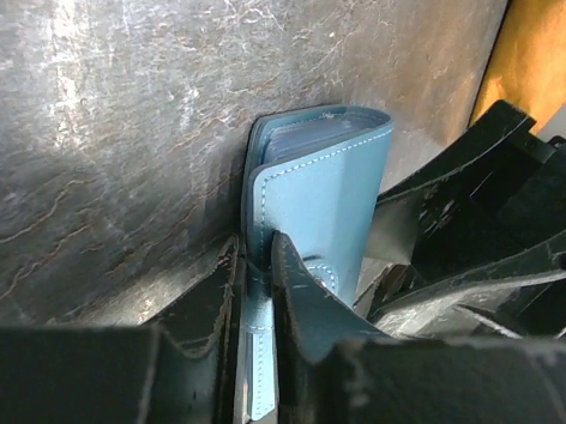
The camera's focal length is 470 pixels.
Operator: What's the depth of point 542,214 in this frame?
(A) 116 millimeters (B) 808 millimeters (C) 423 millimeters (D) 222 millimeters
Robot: (D)
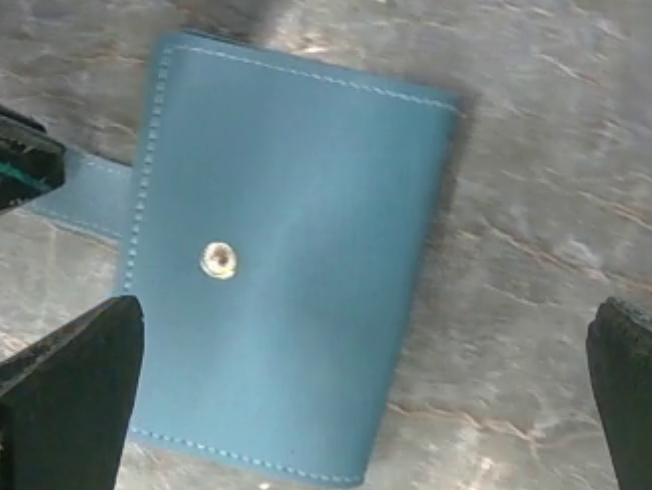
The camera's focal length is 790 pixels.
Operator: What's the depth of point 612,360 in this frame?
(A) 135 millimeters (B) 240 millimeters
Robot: (A)
